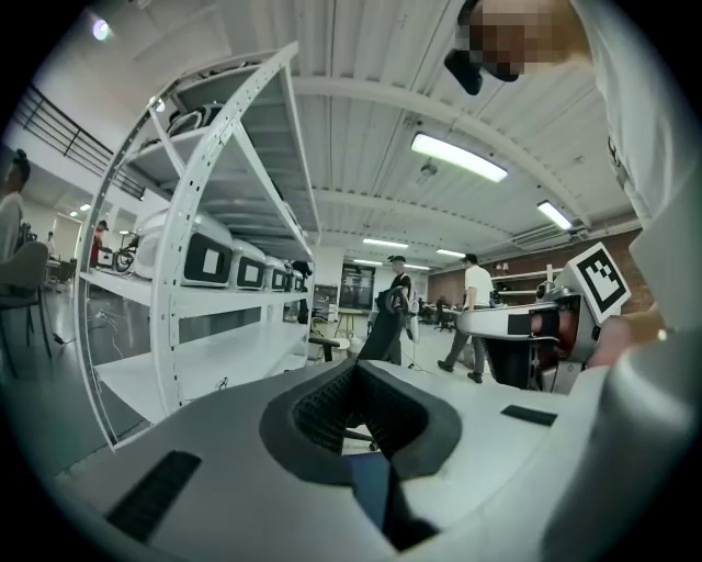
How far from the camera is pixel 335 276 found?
5263 mm

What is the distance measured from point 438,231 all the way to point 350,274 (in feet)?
9.147

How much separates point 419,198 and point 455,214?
990 millimetres

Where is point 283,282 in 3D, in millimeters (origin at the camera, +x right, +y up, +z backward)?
(-553, -32, -1274)

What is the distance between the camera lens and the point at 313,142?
1738 millimetres

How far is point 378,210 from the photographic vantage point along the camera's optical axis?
3012mm

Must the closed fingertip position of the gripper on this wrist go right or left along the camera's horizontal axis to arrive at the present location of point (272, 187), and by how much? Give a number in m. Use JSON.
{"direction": "left", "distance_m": 0.320}

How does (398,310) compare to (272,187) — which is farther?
(398,310)

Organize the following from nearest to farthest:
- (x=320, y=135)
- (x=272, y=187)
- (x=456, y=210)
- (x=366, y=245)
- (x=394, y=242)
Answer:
(x=272, y=187)
(x=320, y=135)
(x=456, y=210)
(x=394, y=242)
(x=366, y=245)

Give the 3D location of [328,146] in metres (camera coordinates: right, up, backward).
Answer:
(-0.309, 1.721, -1.811)

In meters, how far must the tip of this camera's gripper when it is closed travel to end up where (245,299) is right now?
0.518

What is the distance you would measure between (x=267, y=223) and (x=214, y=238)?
479 millimetres

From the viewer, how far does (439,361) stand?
239.6cm

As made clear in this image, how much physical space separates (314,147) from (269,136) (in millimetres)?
1514

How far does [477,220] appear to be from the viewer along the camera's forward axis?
2.996 metres

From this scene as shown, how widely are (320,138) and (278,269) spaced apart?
177.3 cm

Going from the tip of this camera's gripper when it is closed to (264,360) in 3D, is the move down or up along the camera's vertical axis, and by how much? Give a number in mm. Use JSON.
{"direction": "down", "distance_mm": 432}

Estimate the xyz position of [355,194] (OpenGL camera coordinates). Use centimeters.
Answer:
(6.7, 155.0, -286.9)

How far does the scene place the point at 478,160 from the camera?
124.7 cm

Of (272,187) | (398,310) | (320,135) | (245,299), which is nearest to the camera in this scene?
(245,299)

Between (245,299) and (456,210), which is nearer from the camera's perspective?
(245,299)

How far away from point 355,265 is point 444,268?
2.834 meters

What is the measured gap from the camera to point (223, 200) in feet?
2.089

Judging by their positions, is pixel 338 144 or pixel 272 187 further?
pixel 338 144

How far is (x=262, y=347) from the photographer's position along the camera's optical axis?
3.491 ft

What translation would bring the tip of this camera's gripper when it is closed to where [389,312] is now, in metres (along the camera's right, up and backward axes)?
(0.196, -0.130, -0.766)

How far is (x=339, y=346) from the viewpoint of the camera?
1.214 m
